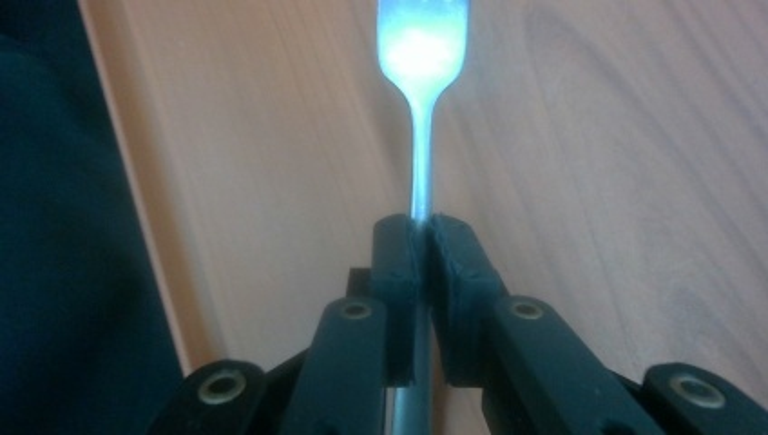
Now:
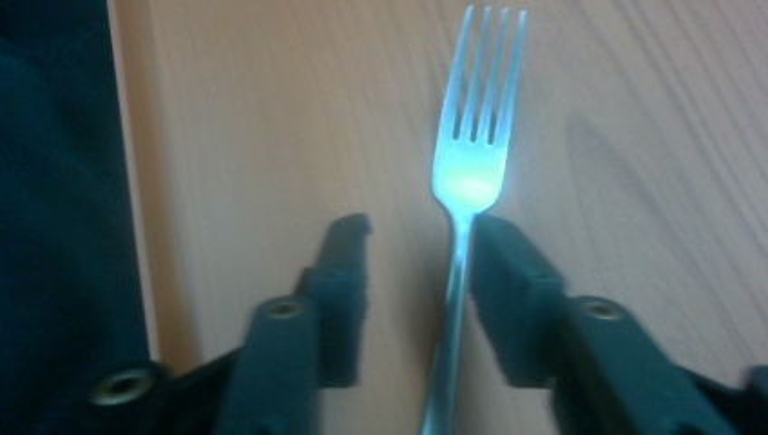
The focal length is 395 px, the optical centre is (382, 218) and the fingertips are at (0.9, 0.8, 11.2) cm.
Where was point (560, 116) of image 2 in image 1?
[517, 7]
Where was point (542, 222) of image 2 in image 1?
[504, 119]
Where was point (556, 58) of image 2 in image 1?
out of view
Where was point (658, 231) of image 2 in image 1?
[628, 110]
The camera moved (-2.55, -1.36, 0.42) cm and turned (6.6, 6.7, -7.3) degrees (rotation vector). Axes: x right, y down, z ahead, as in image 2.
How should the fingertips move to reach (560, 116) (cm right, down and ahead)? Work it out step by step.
In image 1: (517, 7)
Lens distortion: small
With the camera's turn undone = (517, 7) rotated by (-6.6, -6.7, 7.3) degrees = (483, 82)
Parallax in x = 483 - 560 = -77 px
Pixels from centre = 483 - 382 = 101 px
Depth = (focal length * move right - pixels from centre * move ahead) / parallax = (395 * (-2.55) - 101 * 0.42) / (-77) = (-1007.25 - 42.42) / (-77) = -1049.67 / (-77) = 13.6 cm
Right of the camera = (x - centre x) * depth / focal length = (560 - 382) * 13.6 / 395 = 6.1 cm
Down from the camera = (y - centre y) * depth / focal length = (116 - 218) * 13.6 / 395 = -3.5 cm
From the fingertips = (right, down, depth) - fingertips = (6.1, -3.5, 13.6) - (0.9, 0.8, 11.2) = (5.2, -4.3, 2.4) cm
If I closed now, would that point be between the fingertips? no
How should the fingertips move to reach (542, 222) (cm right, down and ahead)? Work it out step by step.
In image 1: (504, 119)
Lens distortion: small
With the camera's turn undone = (504, 119) rotated by (-6.6, -6.7, 7.3) degrees = (461, 181)
Parallax in x = 461 - 542 = -81 px
Pixels from centre = 461 - 382 = 79 px
Depth = (focal length * move right - pixels from centre * move ahead) / parallax = (395 * (-2.55) - 79 * 0.42) / (-81) = (-1007.25 - 33.18) / (-81) = -1040.43 / (-81) = 12.8 cm
Right of the camera = (x - centre x) * depth / focal length = (542 - 382) * 12.8 / 395 = 5.2 cm
Down from the camera = (y - centre y) * depth / focal length = (222 - 218) * 12.8 / 395 = 0.1 cm
From the fingertips = (right, down, depth) - fingertips = (5.2, 0.1, 12.8) - (0.9, 0.8, 11.2) = (4.3, -0.7, 1.6) cm
If I closed now, would that point be between the fingertips? no
